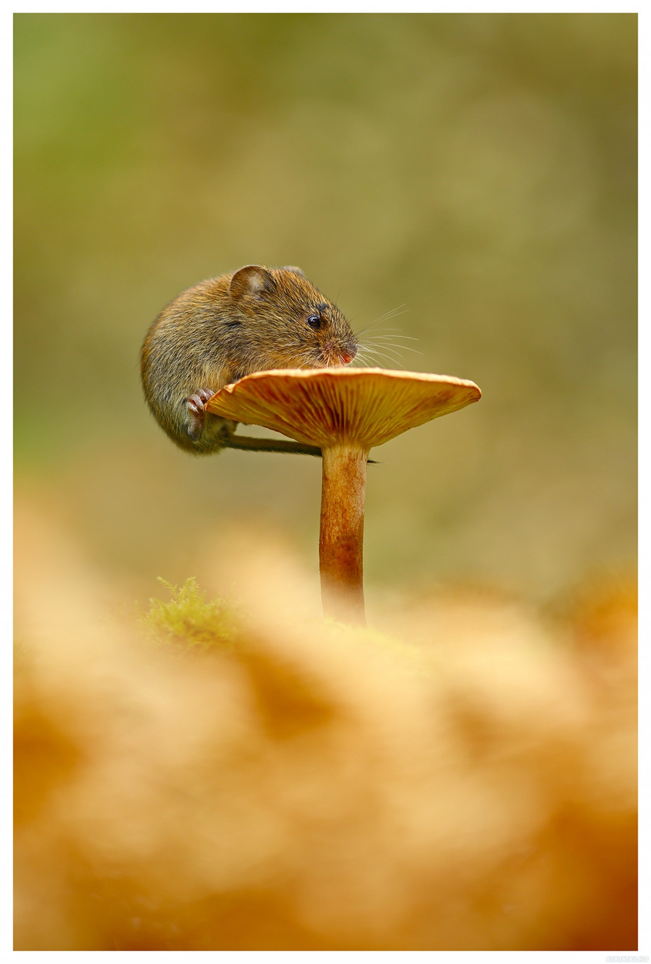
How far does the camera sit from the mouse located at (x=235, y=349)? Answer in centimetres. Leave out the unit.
21.7
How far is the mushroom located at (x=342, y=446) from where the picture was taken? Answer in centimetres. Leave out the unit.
19.9
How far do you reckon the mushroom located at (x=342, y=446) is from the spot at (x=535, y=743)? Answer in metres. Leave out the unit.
0.088
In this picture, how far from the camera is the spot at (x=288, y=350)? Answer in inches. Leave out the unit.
8.6
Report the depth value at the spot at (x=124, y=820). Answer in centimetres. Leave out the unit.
12.5
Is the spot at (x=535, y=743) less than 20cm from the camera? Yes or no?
Yes.
